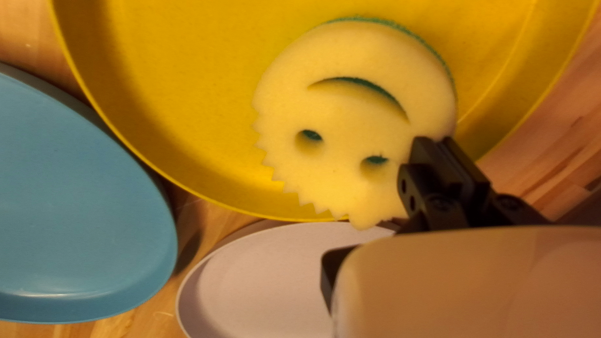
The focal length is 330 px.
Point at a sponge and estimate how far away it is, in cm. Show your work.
Location: (350, 125)
Edges: (301, 205), (398, 29)
Size in the image = sqrt((398 - 301)**2 + (205 - 29)**2) = 201 px
Actual size ~ 10.3 cm
Distance from the camera = focal length * actual size / size in the image = 330 * 10.3 / 201 = 16.9 cm
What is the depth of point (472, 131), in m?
0.206
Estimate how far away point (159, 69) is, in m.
0.185
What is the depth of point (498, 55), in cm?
18.8
